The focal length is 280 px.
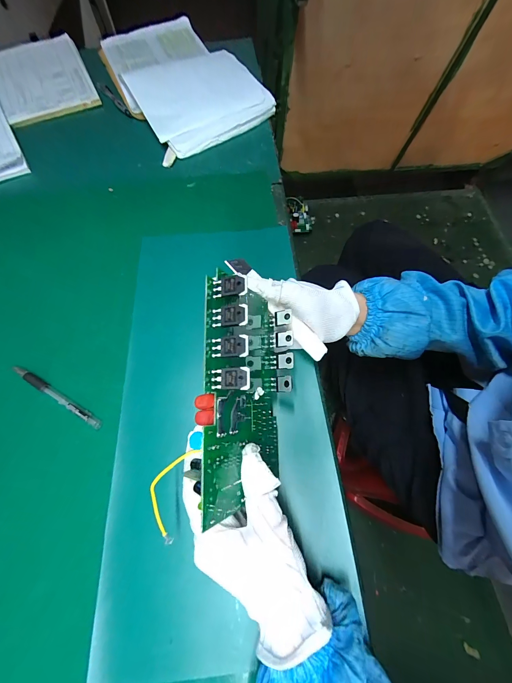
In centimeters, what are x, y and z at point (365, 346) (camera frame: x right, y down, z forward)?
(13.1, 0.5, 33.5)

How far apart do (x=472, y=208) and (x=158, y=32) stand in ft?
4.014

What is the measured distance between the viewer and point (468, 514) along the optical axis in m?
0.333

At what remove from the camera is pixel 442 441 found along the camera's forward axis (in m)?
0.375

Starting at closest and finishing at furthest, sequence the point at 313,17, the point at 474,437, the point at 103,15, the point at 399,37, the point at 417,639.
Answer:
the point at 474,437 → the point at 313,17 → the point at 399,37 → the point at 417,639 → the point at 103,15

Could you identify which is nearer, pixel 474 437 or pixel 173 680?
pixel 173 680

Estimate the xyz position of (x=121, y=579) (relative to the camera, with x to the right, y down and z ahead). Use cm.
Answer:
(-11.6, 20.6, 24.8)

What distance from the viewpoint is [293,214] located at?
41.60 inches

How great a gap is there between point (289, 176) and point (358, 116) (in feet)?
0.869

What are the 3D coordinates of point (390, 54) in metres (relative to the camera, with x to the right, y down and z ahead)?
(0.335, -0.713, 0.689)

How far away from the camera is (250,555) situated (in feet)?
0.656

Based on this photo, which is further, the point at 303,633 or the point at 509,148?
the point at 509,148

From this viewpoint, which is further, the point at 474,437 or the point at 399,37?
the point at 399,37

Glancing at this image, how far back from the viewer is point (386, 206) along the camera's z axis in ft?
3.739

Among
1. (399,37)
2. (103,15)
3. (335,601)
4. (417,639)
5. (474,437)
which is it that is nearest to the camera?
(335,601)

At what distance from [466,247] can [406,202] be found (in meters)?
0.295

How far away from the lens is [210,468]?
0.612 feet

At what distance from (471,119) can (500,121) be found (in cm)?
11.0

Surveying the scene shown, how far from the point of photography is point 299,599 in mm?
196

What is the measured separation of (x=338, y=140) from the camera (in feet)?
2.975

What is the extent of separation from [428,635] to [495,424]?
960 mm

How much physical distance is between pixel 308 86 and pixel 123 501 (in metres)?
1.012

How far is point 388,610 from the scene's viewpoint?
2.630 feet
